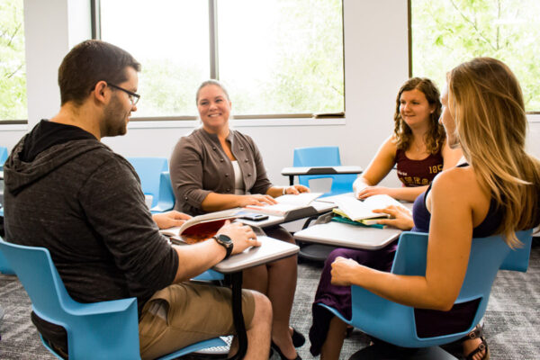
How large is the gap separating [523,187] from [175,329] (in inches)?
38.0

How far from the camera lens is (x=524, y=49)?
3.64 m

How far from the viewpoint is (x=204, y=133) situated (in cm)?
231

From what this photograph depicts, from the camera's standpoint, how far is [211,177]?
2230 millimetres

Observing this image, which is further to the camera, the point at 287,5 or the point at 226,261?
the point at 287,5

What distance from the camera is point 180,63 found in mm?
4293

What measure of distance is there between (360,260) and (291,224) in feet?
8.42

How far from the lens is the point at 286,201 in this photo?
77.4 inches

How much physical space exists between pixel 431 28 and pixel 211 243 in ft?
11.2

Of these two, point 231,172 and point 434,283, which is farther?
point 231,172

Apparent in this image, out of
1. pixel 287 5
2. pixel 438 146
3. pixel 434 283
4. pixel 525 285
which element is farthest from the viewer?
pixel 287 5

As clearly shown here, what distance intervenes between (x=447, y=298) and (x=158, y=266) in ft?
2.40

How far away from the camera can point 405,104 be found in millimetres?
2395

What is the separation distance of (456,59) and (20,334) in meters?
3.80

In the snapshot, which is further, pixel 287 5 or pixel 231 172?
pixel 287 5

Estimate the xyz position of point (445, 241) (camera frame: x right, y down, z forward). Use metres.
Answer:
(0.43, 0.15, 1.04)

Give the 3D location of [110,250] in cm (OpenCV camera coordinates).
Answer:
(-38, 17, 100)

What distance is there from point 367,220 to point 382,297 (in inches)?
13.2

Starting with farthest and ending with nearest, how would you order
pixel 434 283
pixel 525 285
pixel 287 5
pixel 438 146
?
1. pixel 287 5
2. pixel 525 285
3. pixel 438 146
4. pixel 434 283

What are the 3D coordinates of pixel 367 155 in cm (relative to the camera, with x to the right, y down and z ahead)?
(88, -22, 382)

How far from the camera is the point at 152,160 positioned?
2963 mm

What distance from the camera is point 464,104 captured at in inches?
42.9

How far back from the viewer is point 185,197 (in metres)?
2.11
